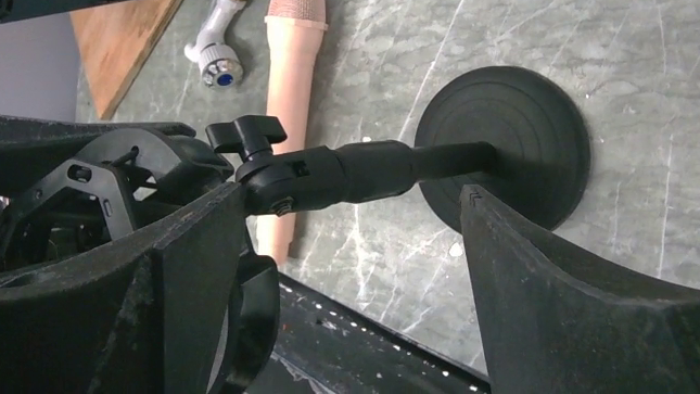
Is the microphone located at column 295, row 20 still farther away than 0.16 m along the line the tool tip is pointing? yes
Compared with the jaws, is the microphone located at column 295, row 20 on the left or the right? left
